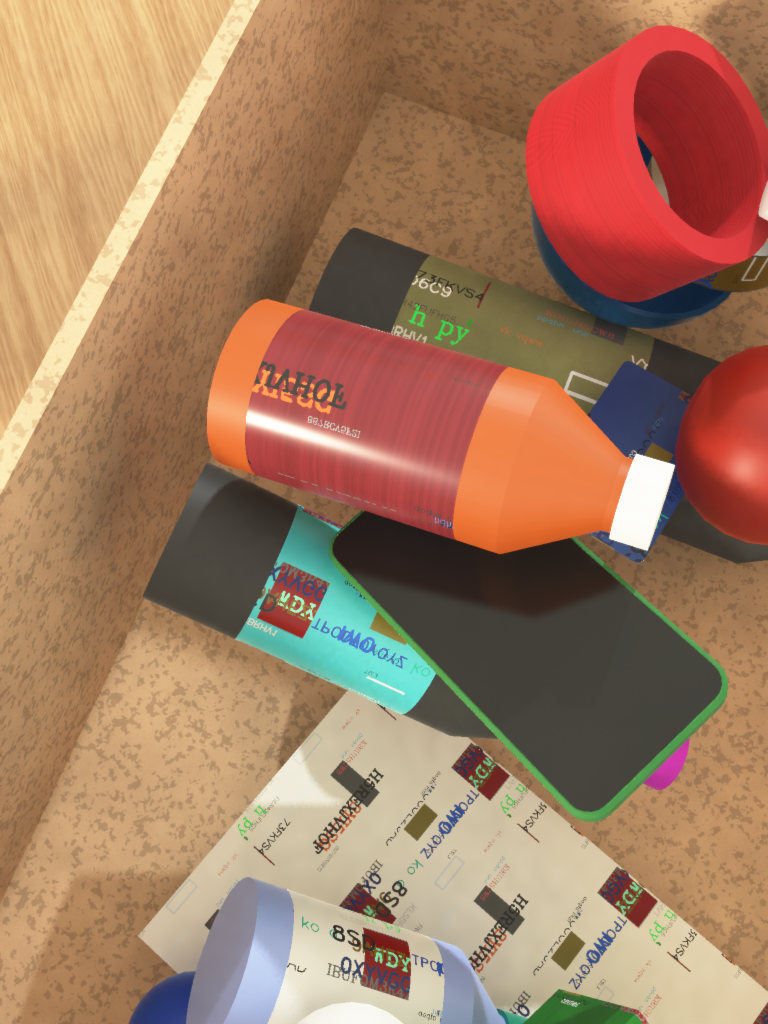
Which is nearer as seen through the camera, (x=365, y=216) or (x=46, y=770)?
(x=46, y=770)

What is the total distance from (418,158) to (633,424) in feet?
0.770

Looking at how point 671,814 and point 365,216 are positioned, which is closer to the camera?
point 671,814

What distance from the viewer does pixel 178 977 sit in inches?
18.50

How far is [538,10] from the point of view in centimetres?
55.0

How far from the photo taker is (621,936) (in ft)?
1.669

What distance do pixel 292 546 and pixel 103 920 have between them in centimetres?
22.2

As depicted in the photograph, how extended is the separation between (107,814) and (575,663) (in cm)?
26.6

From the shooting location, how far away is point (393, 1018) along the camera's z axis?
1.279 feet

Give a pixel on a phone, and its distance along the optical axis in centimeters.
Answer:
(541, 653), 39.1 centimeters

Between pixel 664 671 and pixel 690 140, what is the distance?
0.785 ft

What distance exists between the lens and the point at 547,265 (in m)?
0.529

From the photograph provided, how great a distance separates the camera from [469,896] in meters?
0.512

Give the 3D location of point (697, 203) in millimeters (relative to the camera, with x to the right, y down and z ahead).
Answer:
(135, -133, 486)

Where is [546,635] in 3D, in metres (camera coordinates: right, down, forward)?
(0.057, 0.043, 0.393)

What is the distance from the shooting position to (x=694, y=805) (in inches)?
21.47

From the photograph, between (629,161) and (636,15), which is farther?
(636,15)

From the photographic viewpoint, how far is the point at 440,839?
51.9 cm
